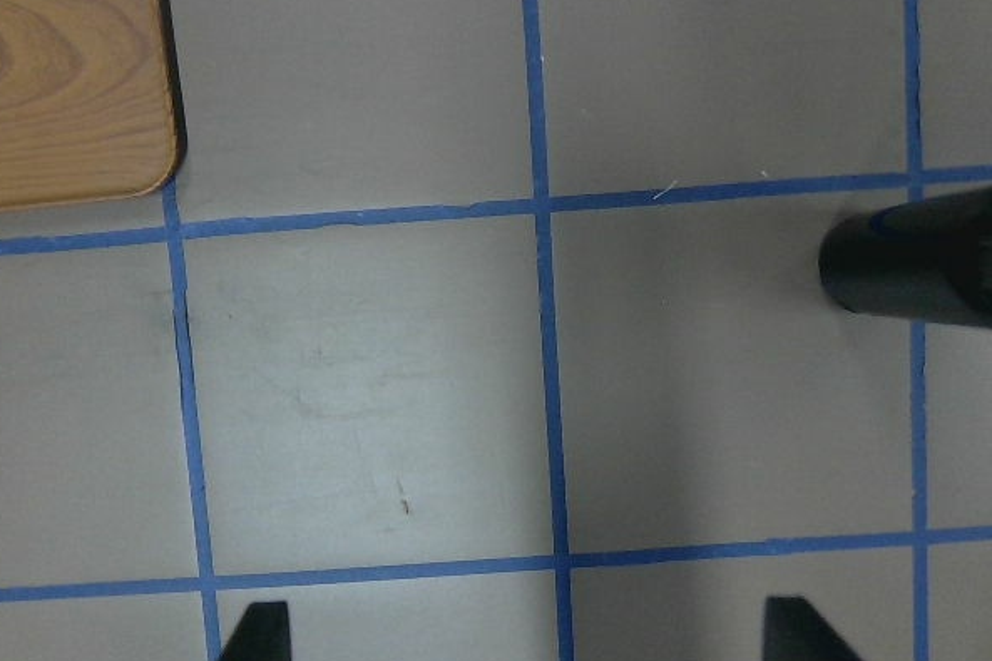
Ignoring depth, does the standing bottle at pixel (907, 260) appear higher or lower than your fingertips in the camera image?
higher
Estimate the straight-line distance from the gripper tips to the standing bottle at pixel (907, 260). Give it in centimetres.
34.4cm
